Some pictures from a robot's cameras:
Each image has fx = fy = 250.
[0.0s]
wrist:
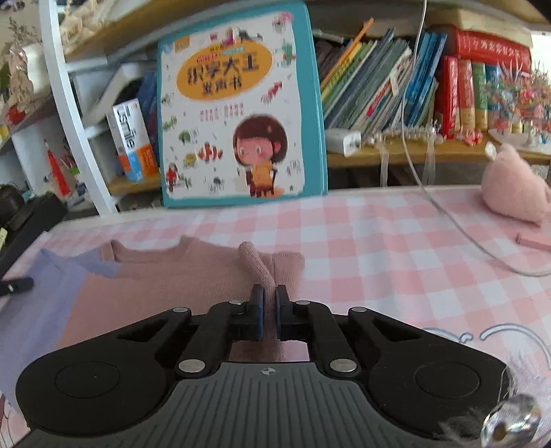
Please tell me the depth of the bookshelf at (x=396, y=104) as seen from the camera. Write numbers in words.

Thirty-three centimetres.

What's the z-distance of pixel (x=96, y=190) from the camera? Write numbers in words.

Forty-one centimetres.

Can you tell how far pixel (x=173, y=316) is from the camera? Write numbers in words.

Eight centimetres.

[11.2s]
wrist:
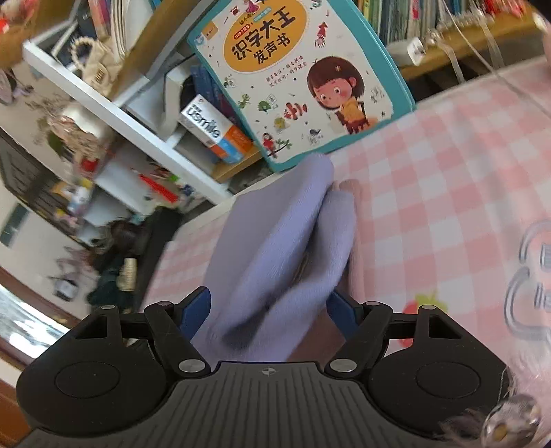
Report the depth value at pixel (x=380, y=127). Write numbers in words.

Twenty-eight centimetres.

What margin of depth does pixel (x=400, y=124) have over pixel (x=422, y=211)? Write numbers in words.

Six centimetres.

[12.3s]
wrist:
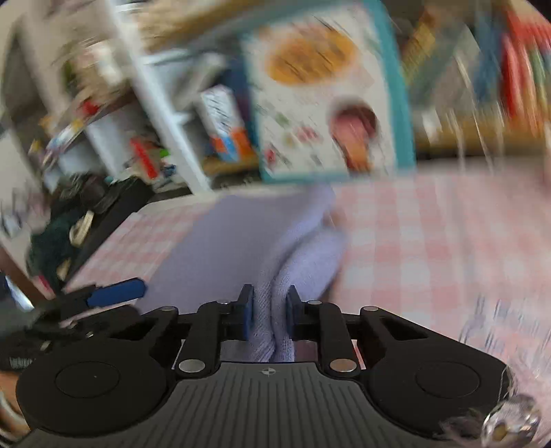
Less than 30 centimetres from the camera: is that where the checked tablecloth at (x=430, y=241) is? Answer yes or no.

Yes.

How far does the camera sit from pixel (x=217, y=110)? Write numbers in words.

Forty-three centimetres.

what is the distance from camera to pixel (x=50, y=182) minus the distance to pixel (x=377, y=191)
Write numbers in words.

Seventy-three centimetres.

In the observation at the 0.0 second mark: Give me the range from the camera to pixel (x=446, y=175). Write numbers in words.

Thirty-one centimetres.

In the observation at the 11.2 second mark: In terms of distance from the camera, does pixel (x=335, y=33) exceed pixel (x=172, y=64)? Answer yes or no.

No.

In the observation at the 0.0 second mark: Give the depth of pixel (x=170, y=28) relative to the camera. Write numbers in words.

Thirty-four centimetres.

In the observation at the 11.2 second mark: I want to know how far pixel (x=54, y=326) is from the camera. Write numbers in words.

One hundred seventy-two centimetres.

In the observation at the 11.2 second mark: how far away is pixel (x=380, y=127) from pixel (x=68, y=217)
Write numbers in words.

Two hundred twenty-one centimetres.

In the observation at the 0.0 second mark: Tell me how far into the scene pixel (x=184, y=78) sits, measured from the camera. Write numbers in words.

Thirty-two centimetres.

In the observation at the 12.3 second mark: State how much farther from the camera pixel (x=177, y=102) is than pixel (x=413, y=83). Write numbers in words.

Fourteen centimetres.

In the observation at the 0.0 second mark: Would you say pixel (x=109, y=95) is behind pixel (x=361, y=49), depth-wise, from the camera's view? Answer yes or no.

Yes.

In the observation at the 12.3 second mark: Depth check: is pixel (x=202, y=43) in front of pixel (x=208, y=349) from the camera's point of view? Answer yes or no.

No.

